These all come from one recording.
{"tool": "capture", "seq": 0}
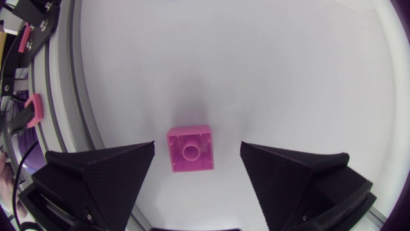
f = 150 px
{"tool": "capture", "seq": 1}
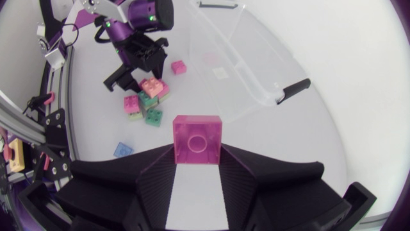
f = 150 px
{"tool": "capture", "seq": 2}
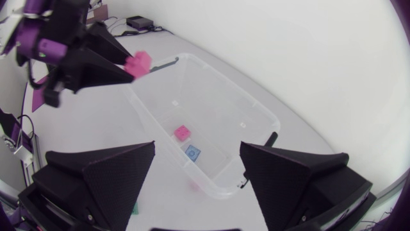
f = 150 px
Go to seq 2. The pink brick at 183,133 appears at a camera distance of 37.7 centimeters.
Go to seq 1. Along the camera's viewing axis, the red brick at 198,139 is 9.7 centimeters out.
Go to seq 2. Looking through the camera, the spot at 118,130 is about 36.3 centimeters away.
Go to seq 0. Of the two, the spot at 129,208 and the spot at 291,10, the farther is the spot at 291,10.
